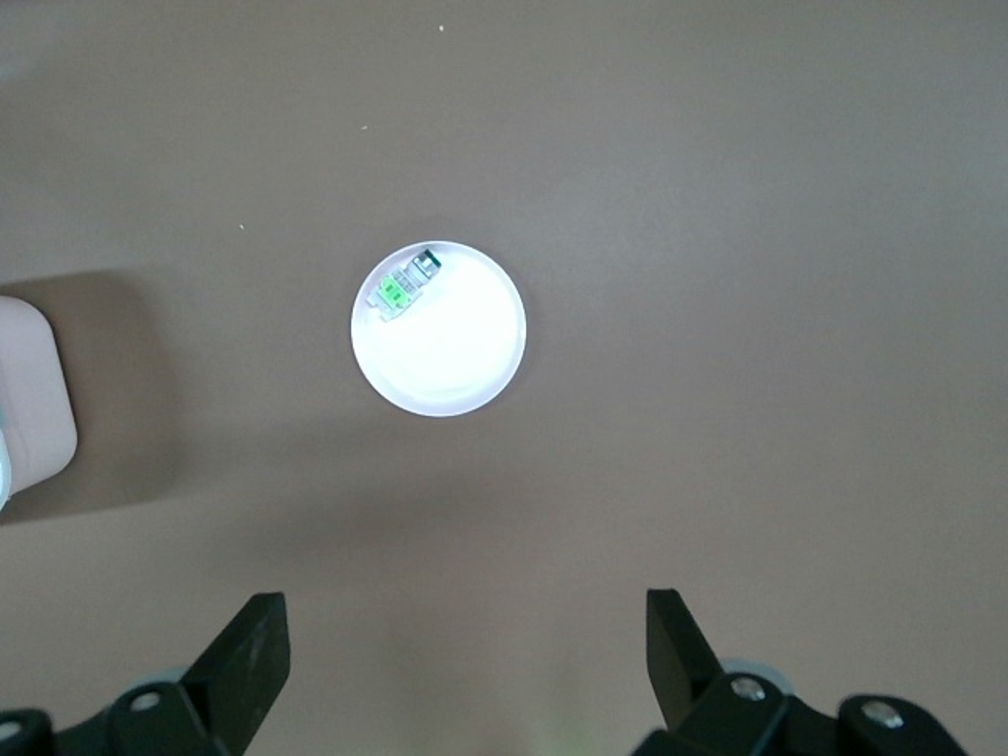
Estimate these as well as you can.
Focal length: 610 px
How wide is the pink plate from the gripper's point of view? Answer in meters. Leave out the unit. 0.188
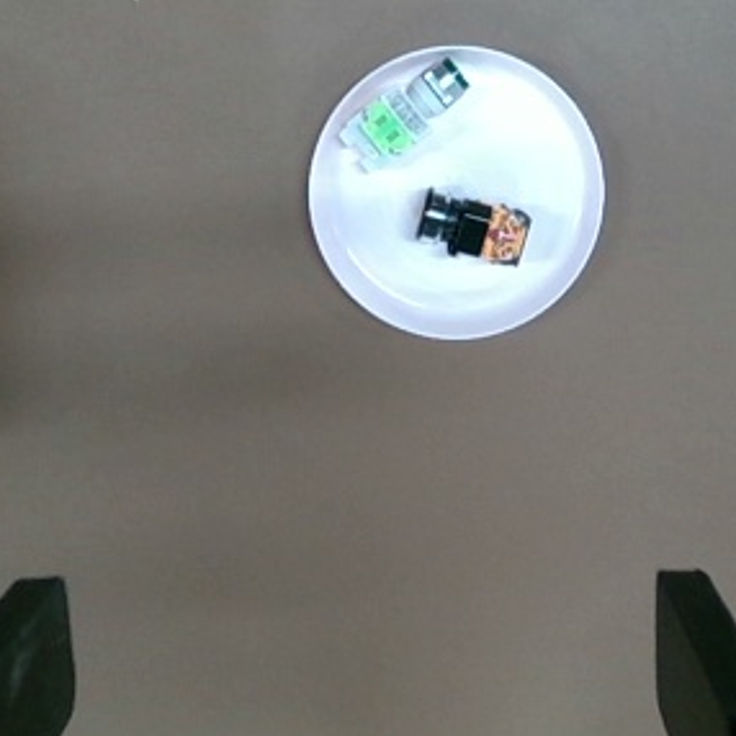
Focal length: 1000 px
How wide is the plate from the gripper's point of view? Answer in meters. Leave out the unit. 0.187
